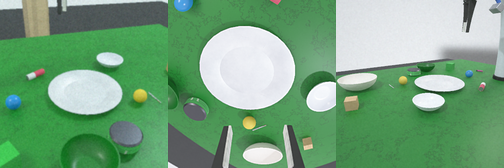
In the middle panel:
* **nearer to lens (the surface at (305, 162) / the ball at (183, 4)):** ball at (183, 4)
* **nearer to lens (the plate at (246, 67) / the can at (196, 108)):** plate
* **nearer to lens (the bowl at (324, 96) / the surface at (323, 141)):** bowl at (324, 96)
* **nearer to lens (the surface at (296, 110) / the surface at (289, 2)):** surface at (289, 2)
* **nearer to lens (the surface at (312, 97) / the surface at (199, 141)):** surface at (312, 97)
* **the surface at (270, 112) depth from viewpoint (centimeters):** 45
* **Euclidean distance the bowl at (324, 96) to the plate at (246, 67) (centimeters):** 24
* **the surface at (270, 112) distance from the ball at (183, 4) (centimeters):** 39
